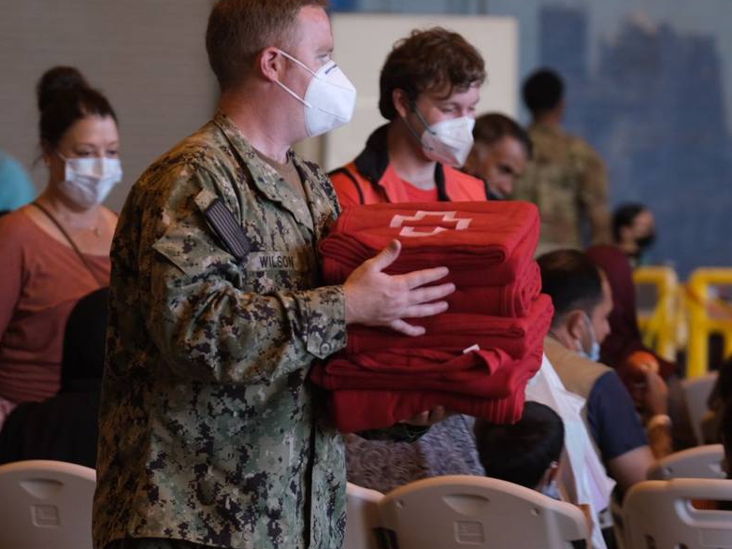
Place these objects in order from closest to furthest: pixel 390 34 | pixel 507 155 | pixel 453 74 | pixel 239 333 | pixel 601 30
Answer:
pixel 239 333 < pixel 453 74 < pixel 507 155 < pixel 390 34 < pixel 601 30

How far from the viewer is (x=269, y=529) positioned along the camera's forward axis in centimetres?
425

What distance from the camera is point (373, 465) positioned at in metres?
6.66

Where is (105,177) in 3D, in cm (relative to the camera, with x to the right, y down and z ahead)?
(-66, -25, 798)

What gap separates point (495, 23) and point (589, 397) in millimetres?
10492

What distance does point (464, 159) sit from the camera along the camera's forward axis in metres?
7.18

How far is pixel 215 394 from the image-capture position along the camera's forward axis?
4227 mm

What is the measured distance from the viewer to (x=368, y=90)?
1691 cm

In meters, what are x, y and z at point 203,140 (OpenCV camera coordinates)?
(-0.22, -0.18, 4.36)

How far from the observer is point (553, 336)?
771cm

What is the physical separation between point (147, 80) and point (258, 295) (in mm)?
14259

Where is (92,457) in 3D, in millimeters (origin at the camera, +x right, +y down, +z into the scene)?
(-597, 400, 6891)

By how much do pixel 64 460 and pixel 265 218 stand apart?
2.55 metres

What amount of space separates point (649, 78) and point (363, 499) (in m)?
14.6

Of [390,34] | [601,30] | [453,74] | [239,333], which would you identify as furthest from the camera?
[601,30]

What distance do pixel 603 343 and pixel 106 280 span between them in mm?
2413

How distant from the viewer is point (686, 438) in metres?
9.60

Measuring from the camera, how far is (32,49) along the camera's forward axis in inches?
703

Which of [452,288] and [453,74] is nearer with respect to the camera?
[452,288]

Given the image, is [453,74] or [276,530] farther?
[453,74]

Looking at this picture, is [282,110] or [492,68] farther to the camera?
[492,68]

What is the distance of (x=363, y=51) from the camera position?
56.3ft

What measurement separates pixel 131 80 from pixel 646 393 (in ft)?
31.2
